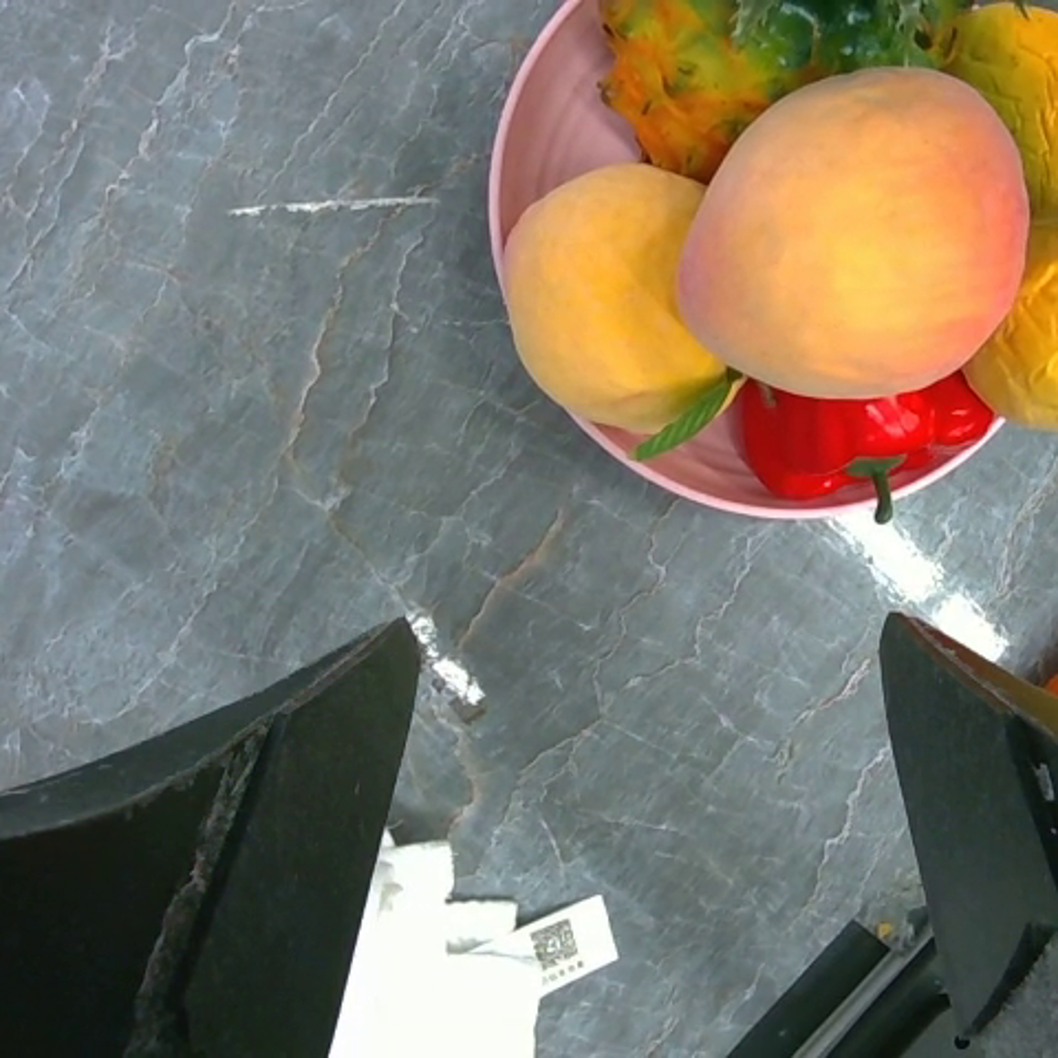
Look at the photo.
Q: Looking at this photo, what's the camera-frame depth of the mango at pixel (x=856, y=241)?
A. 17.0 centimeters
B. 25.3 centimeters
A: A
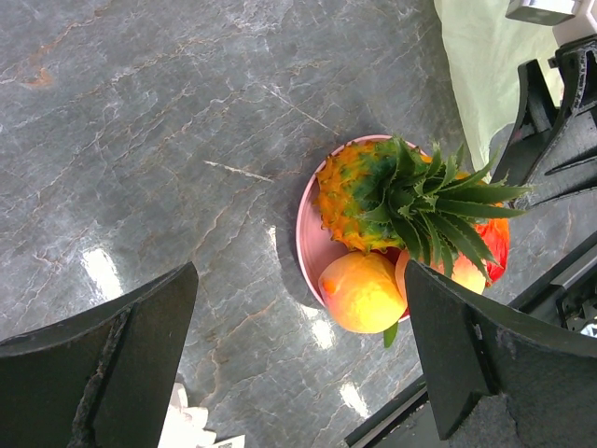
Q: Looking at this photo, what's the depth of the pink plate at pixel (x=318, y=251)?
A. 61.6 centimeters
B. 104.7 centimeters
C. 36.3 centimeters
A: C
